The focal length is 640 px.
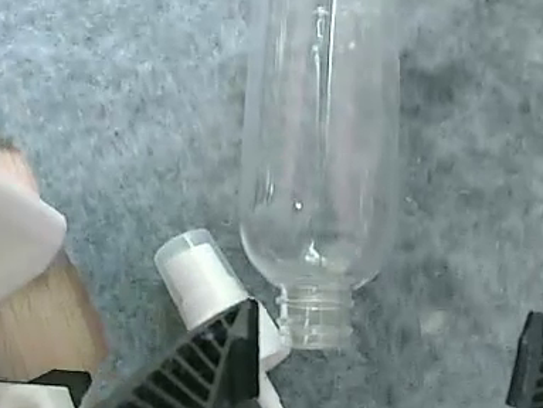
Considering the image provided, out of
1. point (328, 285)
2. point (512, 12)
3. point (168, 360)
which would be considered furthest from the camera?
point (512, 12)

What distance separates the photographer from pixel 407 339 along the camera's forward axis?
18.0 cm

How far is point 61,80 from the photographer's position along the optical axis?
0.697ft

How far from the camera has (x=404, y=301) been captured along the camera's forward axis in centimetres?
18.3

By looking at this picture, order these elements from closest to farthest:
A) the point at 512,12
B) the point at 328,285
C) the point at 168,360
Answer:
the point at 168,360, the point at 328,285, the point at 512,12

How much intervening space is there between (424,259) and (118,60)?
0.117 meters

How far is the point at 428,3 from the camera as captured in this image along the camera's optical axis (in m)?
0.212

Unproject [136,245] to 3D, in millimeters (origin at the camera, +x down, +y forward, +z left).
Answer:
(12, 193, 40)

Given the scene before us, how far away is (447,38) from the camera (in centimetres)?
20.7

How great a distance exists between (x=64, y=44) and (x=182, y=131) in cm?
5.1

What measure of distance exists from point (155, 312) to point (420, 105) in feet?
0.337

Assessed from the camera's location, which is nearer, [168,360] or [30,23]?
[168,360]

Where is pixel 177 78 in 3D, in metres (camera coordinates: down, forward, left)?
(-0.040, 0.210, 0.030)

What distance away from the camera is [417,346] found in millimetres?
179

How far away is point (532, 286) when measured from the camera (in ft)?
0.595

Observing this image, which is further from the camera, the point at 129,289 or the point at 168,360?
the point at 129,289

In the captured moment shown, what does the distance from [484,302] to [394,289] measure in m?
0.026

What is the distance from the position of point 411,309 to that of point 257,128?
0.072 metres

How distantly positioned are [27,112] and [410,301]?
13.2cm

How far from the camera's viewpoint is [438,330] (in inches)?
7.07

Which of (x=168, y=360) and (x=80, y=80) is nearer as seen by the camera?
(x=168, y=360)

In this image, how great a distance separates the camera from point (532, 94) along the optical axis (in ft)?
0.654

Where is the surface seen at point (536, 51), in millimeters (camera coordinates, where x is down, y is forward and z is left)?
(-50, 204, -86)
